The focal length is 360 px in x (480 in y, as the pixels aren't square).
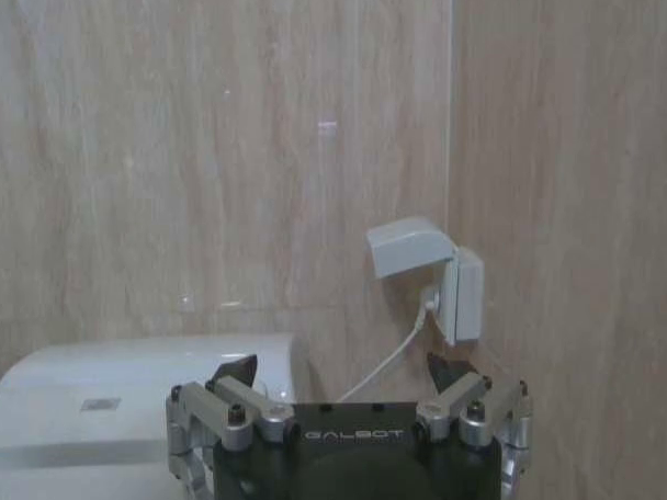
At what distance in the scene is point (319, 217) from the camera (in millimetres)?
627

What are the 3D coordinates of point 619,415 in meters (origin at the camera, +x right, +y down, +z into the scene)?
(0.219, 0.095, 0.271)

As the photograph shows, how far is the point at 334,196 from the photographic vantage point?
0.623 metres

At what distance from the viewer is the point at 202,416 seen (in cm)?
13.6

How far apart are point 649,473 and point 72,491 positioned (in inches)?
18.59

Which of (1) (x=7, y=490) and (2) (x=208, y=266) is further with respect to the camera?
(2) (x=208, y=266)

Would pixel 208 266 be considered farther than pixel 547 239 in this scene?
Yes

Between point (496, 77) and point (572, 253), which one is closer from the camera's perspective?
point (572, 253)

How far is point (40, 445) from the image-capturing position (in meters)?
0.363

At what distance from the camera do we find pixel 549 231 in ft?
1.160

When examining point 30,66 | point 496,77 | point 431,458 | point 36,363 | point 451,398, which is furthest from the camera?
point 30,66

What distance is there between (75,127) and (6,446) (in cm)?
40.0

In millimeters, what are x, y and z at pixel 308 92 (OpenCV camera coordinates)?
(-42, -199, 601)

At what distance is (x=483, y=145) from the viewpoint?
49.3 centimetres

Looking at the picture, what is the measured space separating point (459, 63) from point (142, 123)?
1.740ft

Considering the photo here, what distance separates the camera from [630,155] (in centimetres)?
26.2

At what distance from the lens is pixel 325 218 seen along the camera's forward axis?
0.628 metres

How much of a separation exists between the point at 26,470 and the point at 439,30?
0.703m

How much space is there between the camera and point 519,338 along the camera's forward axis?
0.408 m

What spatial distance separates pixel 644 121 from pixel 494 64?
0.239 metres

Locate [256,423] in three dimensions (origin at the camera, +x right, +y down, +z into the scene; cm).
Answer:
(-2.9, 4.9, 13.3)

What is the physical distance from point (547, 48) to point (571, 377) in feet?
0.788

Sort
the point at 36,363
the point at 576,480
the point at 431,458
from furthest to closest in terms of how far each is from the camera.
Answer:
the point at 36,363 > the point at 576,480 > the point at 431,458
